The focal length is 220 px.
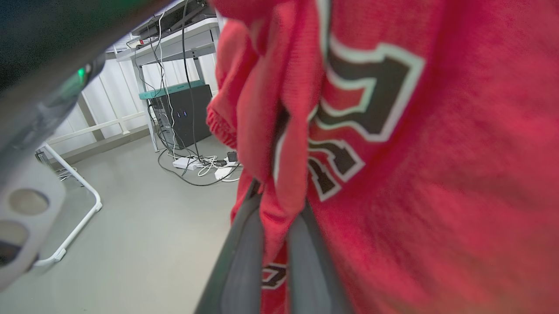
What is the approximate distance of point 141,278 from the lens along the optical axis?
724 mm

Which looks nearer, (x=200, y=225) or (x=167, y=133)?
(x=200, y=225)

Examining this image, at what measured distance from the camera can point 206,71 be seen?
2.177 m

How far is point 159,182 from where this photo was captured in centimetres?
137.8

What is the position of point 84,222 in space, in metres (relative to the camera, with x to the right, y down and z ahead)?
(-1.008, 0.347, 1.083)

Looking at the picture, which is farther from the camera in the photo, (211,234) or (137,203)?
(137,203)

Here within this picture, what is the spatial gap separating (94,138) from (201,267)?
2.466 meters

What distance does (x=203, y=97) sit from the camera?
203.8 cm

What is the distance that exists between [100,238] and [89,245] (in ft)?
0.155

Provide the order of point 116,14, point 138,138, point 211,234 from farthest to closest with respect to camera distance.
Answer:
point 138,138, point 211,234, point 116,14

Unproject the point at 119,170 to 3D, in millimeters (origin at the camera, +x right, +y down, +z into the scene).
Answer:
(-1263, 116, 1686)

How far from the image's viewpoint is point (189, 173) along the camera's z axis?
4.599 ft

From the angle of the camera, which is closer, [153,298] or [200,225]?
[153,298]

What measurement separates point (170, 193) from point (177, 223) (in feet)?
1.009

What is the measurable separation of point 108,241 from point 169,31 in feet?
3.292

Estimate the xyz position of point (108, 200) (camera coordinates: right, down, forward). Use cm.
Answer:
(-102.9, 27.1, 128.0)

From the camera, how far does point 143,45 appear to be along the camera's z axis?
120.8cm

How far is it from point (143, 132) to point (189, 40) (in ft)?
6.344

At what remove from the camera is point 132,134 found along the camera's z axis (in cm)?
245.4

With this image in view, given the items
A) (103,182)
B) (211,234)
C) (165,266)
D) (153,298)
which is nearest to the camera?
(153,298)

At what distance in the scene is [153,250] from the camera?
2.749 feet

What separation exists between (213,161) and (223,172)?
0.153 metres

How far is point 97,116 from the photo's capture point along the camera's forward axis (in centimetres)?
223.1
